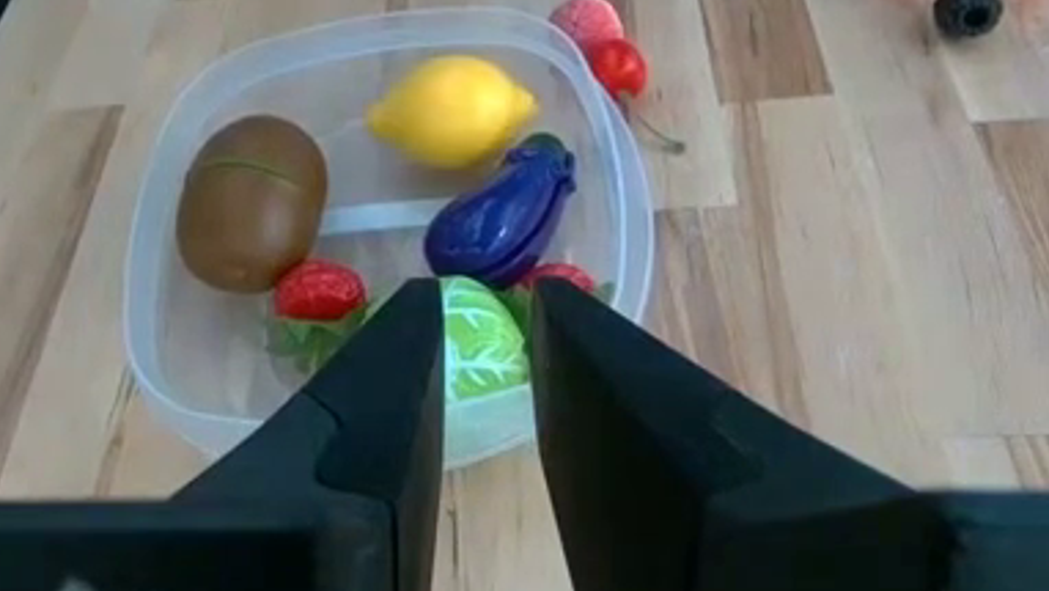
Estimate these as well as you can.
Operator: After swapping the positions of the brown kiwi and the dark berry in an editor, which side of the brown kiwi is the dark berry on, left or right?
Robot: Left
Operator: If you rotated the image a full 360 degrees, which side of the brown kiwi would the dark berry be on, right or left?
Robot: Right
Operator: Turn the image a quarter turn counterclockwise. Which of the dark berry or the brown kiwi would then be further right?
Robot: The brown kiwi
